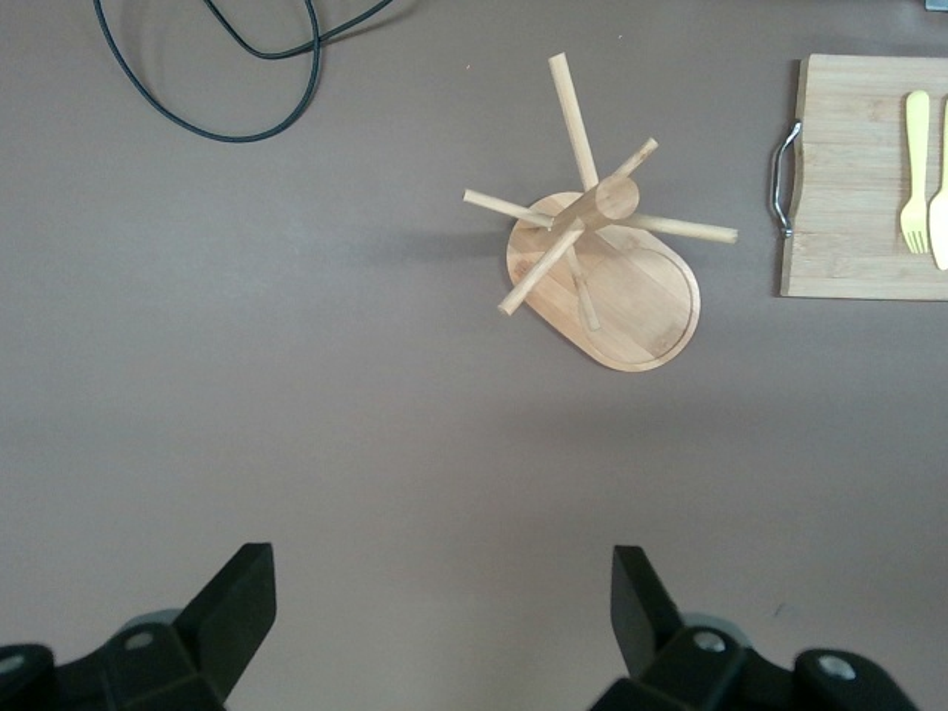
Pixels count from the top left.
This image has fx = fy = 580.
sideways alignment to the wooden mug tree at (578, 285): Right by 93 millimetres.
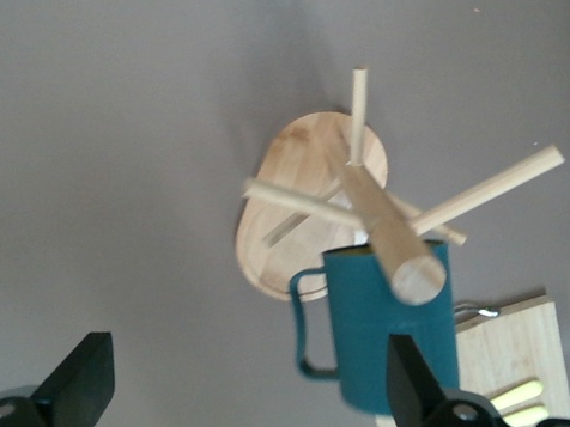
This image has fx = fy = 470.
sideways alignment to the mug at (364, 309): Right by 59 millimetres.
